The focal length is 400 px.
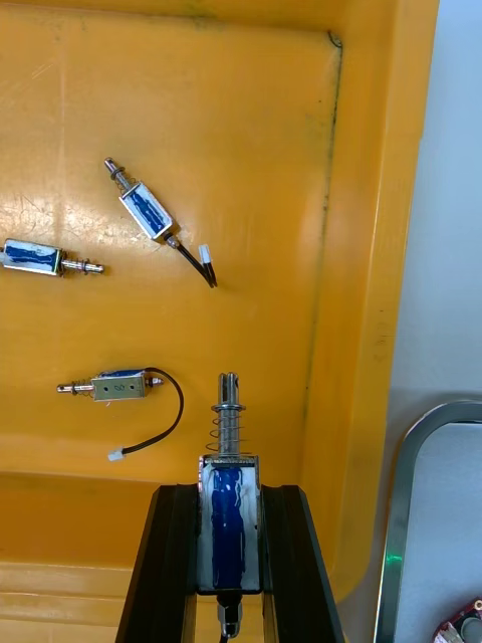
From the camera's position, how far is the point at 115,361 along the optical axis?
23.3 cm

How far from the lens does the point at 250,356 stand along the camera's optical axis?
0.235m

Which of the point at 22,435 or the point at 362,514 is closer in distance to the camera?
the point at 362,514

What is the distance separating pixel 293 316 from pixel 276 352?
0.076 feet

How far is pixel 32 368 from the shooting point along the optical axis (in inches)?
9.17

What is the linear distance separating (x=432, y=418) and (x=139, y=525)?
16.7 cm

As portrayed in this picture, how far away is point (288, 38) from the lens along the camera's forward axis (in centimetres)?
21.6

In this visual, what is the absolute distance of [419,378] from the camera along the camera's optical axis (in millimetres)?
240

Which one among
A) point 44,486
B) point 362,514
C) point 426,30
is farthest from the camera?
point 44,486

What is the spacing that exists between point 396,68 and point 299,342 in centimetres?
14.2

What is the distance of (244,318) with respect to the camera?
0.762ft

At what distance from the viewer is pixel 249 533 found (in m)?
0.091

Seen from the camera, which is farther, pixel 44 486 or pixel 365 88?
pixel 44 486

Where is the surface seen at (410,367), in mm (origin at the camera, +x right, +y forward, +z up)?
(109, 240, -34)

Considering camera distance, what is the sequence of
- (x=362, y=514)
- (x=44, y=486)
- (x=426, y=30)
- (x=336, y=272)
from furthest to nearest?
(x=44, y=486), (x=336, y=272), (x=362, y=514), (x=426, y=30)

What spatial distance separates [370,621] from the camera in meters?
0.240

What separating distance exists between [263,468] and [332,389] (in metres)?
0.080

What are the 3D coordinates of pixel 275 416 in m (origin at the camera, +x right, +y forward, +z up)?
(0.027, 0.240, -0.063)

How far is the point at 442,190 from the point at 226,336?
0.500ft

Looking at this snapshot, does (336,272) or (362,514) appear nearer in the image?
(362,514)

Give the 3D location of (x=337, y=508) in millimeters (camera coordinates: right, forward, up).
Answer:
(49, 179, -90)

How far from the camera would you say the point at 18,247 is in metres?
0.211

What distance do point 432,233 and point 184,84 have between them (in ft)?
0.544
